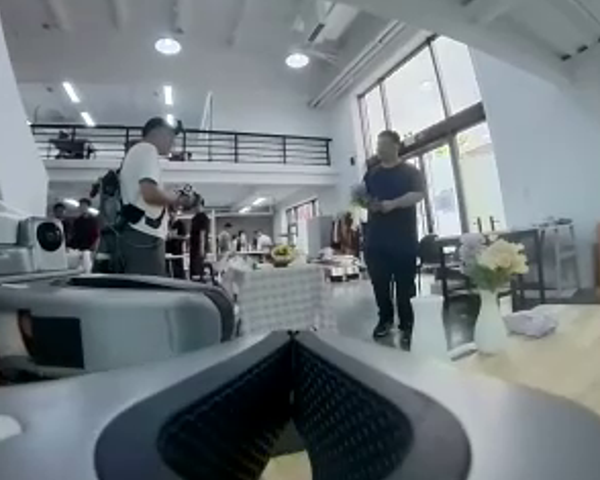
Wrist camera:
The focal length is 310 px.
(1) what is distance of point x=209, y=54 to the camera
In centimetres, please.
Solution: 696.0 centimetres
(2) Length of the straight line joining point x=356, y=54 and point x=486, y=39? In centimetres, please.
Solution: 473.4 centimetres
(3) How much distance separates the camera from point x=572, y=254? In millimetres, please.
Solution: 2768 millimetres
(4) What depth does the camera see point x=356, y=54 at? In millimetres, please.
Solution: 6044 millimetres
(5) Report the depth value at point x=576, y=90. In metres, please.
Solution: 2.638 metres
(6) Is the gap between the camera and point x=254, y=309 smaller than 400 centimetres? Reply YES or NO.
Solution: YES
